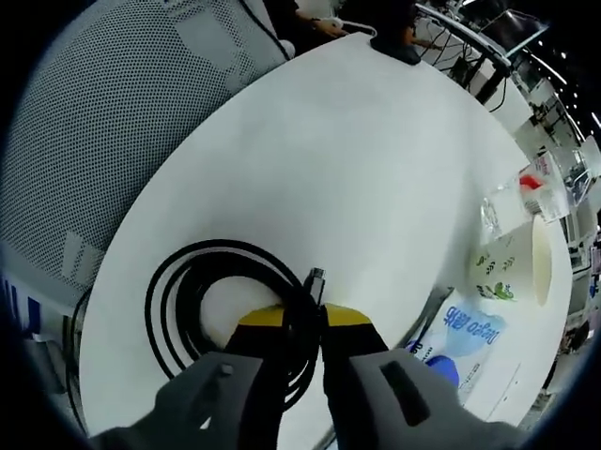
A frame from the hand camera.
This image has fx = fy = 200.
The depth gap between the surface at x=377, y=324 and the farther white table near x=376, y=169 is 3.7 cm.
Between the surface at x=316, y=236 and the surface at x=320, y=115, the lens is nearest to the surface at x=316, y=236.
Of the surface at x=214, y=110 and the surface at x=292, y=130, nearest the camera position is the surface at x=292, y=130.
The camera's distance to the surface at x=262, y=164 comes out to 15.3 cm.
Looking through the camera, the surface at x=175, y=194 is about 14.1 cm away.
